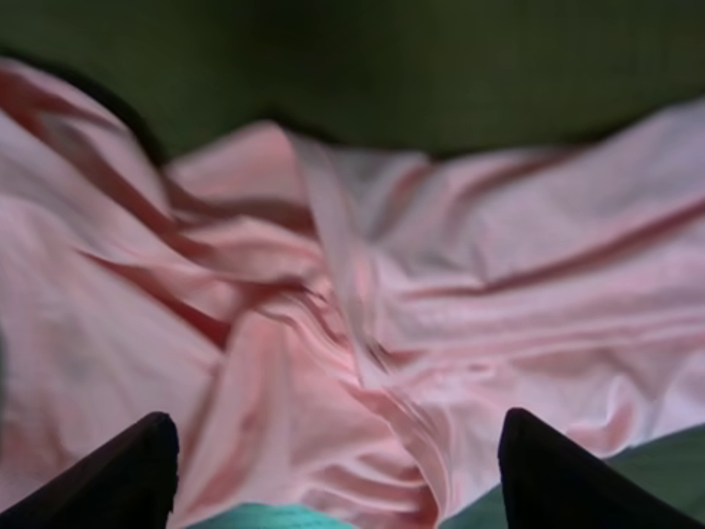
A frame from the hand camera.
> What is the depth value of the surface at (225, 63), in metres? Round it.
0.27 m
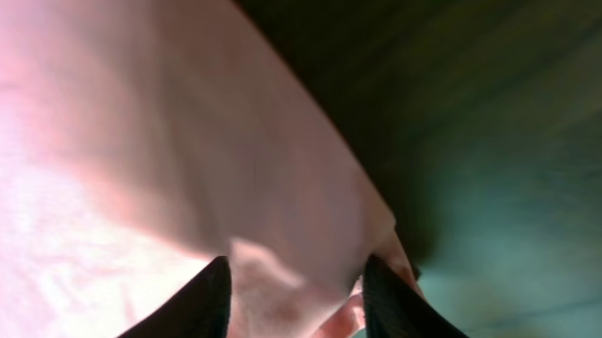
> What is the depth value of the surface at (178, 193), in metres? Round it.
0.10 m
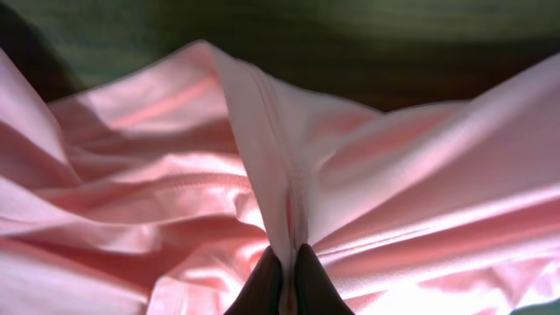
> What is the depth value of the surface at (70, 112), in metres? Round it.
0.14 m
